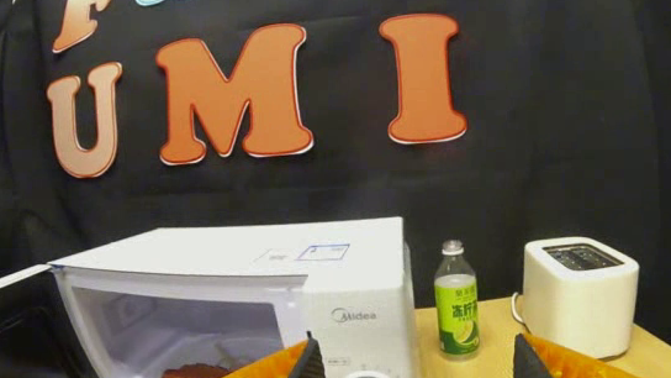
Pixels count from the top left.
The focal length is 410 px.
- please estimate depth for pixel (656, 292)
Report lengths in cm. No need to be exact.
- 72cm.
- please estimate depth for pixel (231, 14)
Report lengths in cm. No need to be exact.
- 83cm.
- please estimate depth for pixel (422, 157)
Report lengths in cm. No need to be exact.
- 81cm.
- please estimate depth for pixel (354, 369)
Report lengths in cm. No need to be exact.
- 30cm.
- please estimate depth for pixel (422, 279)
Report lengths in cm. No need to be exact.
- 82cm.
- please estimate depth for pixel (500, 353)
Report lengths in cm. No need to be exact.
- 51cm.
